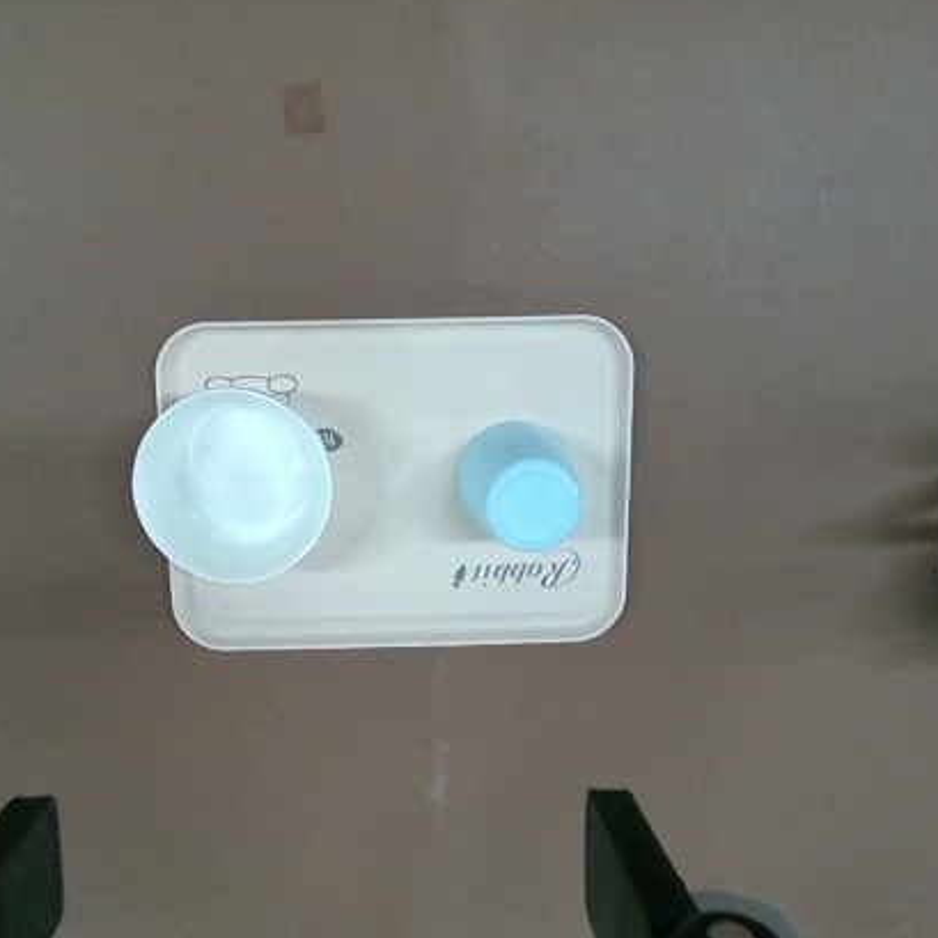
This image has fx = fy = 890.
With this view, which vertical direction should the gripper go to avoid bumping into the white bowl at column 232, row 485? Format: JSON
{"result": "down"}
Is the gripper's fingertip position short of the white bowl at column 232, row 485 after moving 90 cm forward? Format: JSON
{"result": false}
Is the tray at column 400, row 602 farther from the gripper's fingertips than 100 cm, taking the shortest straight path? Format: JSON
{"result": false}
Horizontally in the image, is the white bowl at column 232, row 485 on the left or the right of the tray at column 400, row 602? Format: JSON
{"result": "left"}
